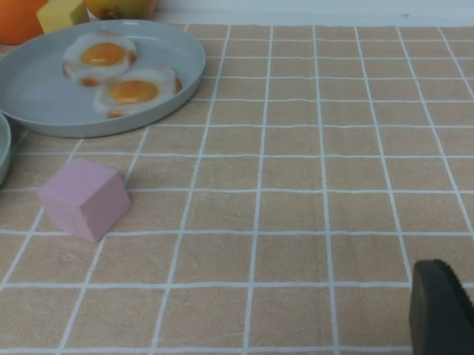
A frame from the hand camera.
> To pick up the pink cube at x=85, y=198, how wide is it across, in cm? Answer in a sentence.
I'd say 5.4 cm.
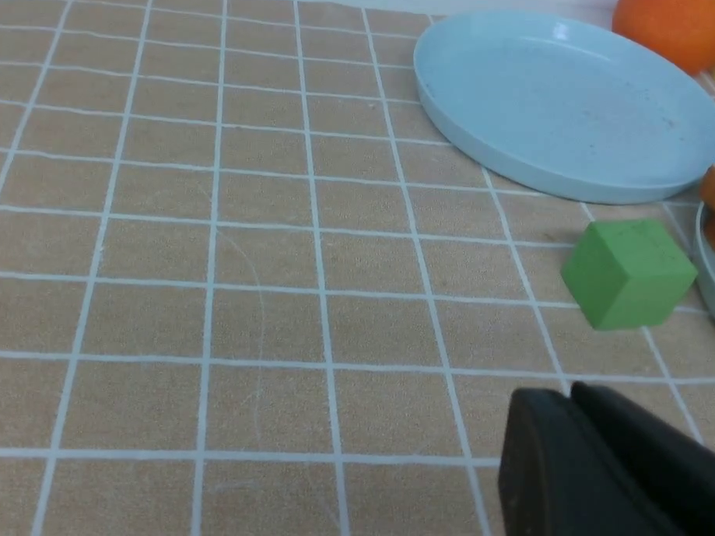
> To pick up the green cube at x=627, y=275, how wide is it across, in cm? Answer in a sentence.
I'd say 4.7 cm.
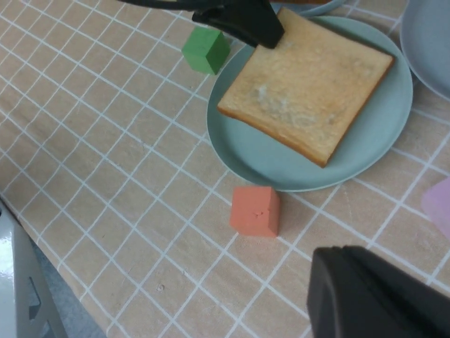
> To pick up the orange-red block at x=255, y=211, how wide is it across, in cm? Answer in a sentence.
I'd say 4.4 cm.
